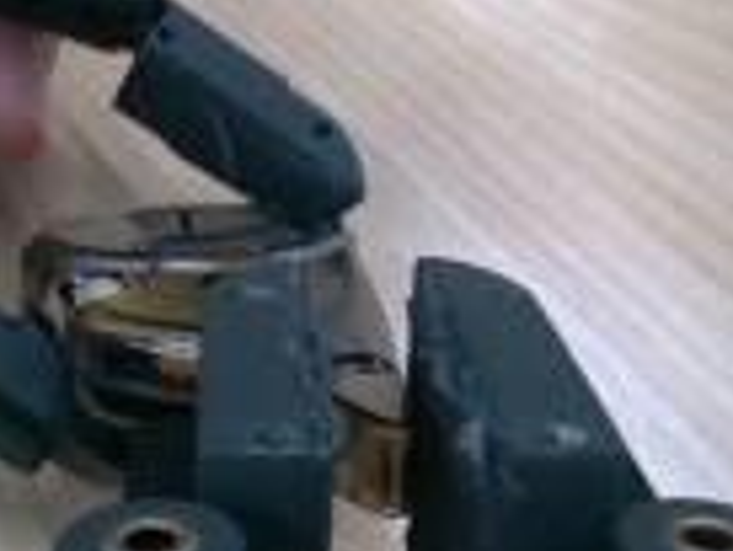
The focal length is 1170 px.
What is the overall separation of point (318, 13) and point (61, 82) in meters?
0.06

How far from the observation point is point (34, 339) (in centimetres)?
15.4

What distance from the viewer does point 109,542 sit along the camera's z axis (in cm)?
6.6

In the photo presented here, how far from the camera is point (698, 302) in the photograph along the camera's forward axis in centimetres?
18.2

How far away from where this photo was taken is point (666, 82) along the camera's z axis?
0.21 meters

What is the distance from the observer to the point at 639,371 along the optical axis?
6.91 inches

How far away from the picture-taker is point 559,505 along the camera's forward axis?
7.5cm

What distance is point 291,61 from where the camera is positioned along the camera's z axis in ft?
0.75

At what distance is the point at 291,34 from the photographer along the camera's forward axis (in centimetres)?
23.6

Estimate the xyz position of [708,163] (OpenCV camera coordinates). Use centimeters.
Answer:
(5.6, -1.9, 19.9)

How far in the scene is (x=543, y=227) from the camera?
195 millimetres

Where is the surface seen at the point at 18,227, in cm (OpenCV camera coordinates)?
(-6.5, -0.9, 21.1)

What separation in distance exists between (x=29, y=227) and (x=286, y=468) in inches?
5.99

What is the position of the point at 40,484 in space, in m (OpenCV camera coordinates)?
(-0.051, 0.032, 0.176)
